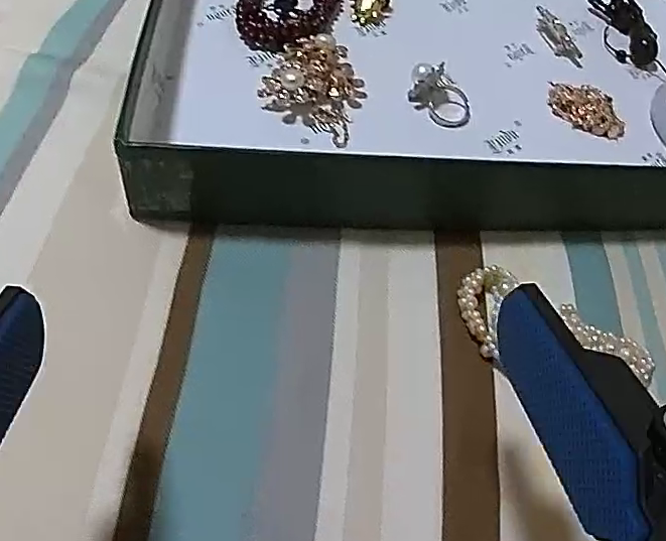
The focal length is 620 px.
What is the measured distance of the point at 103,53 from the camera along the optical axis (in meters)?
0.246

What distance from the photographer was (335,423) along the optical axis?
169mm

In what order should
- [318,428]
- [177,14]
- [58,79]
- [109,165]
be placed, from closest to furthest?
[318,428] → [109,165] → [58,79] → [177,14]

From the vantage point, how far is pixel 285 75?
231mm

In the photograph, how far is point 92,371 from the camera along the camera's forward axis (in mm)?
166

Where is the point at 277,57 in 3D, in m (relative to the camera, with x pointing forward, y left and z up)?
(0.259, 0.024, 0.092)

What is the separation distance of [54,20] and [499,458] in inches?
10.35

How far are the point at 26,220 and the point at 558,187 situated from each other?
179mm

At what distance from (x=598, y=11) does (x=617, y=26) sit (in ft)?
0.061

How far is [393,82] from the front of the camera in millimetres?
260

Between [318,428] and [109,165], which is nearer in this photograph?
[318,428]

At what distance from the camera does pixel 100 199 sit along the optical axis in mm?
202

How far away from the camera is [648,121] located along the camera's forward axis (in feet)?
0.881

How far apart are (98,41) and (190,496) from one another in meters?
0.202

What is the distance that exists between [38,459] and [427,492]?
4.02 inches

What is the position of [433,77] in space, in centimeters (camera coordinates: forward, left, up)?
(24.7, -4.3, 7.9)

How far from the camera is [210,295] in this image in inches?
7.34

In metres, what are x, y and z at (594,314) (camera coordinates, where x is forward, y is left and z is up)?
(0.201, -0.090, -0.019)

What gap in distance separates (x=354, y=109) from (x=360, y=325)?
0.100m

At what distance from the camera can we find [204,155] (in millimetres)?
175

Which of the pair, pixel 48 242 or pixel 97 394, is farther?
pixel 48 242

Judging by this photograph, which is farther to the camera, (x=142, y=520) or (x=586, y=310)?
(x=586, y=310)

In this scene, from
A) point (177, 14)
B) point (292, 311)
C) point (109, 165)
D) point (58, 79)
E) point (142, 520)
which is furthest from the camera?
point (177, 14)
